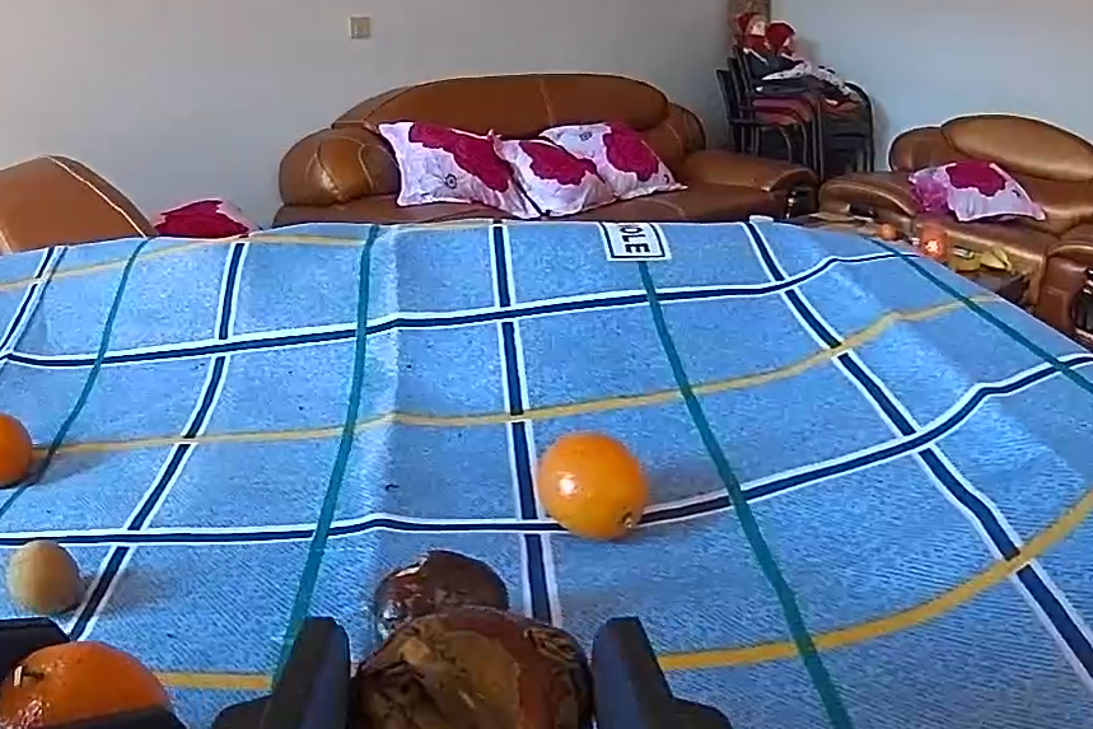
**Question:** Is the width of the large orange at (x=593, y=487) above 2.1 cm? Yes or no?
**Answer:** Yes

**Question:** So which is further, the dark brown mottled fruit at (x=472, y=706) or the large orange at (x=593, y=487)?
**Answer:** The large orange

